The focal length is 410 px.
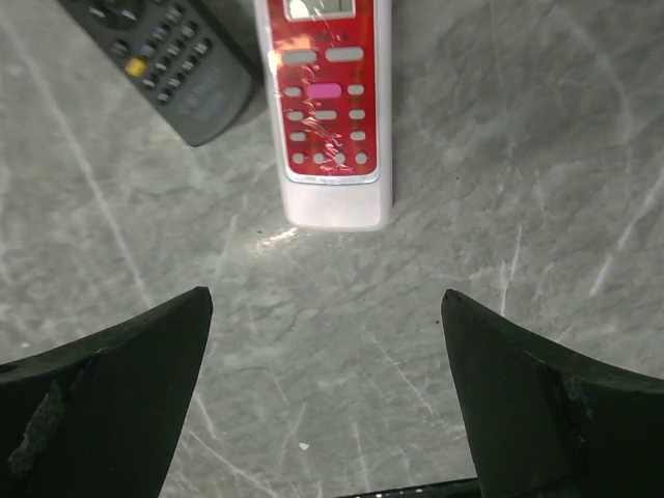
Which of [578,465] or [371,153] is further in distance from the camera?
[371,153]

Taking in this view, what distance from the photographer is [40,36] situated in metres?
0.198

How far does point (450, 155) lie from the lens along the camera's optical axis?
191mm

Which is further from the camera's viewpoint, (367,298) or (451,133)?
(367,298)

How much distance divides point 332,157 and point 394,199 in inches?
1.68

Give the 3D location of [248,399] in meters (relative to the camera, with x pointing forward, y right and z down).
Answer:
(0.315, -0.071, 0.119)

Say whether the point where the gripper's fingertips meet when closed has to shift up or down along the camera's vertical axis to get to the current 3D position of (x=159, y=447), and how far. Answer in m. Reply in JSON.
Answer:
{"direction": "down", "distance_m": 0.035}

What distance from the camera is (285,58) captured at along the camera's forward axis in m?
0.166

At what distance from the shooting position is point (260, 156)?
0.209 metres

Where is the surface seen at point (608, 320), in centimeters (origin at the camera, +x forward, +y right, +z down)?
(22.0, 14.7, 4.0)

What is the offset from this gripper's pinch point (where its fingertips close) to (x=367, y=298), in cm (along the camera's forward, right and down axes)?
(9.3, 2.2, 1.2)

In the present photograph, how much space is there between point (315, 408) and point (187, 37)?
0.253 meters

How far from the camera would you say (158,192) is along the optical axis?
0.762 feet

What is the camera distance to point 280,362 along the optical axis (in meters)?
0.286

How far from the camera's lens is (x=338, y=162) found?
0.183m

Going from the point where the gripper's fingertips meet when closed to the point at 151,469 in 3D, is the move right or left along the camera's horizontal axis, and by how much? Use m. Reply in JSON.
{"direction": "left", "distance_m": 0.043}

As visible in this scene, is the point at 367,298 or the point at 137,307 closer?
the point at 367,298

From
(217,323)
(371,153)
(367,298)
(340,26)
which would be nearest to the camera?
(340,26)

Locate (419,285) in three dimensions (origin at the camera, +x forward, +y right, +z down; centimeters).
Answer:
(23.1, 4.5, 2.2)

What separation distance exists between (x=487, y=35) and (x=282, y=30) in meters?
0.082

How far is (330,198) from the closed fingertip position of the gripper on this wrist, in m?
0.062

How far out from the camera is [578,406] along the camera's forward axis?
0.063 meters

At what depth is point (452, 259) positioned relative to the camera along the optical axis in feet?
0.718

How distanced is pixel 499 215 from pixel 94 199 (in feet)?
0.757

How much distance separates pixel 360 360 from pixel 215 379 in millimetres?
118

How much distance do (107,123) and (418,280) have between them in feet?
0.620

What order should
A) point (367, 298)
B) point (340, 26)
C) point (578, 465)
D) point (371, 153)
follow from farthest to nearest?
point (367, 298) > point (371, 153) > point (340, 26) > point (578, 465)
